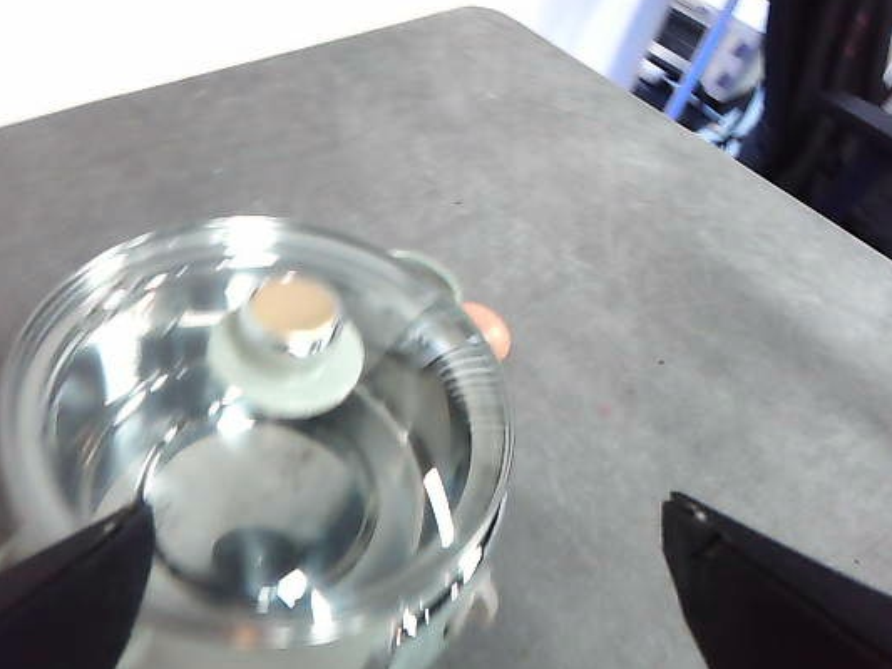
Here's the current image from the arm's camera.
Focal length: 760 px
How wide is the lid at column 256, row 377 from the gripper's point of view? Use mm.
237 mm, roughly.
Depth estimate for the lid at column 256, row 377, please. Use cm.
The depth is 32.8 cm.
